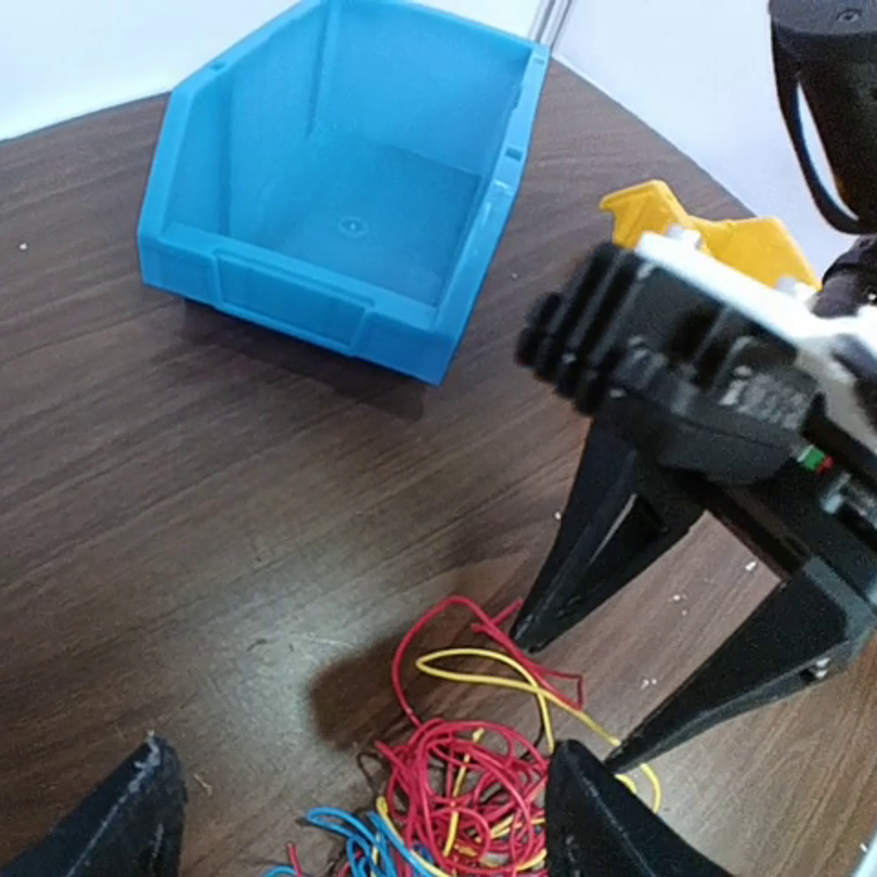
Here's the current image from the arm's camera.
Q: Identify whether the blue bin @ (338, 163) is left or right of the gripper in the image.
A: left
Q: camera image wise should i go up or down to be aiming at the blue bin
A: up
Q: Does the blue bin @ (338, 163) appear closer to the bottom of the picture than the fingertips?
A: no
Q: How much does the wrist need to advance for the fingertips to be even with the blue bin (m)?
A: 0.373
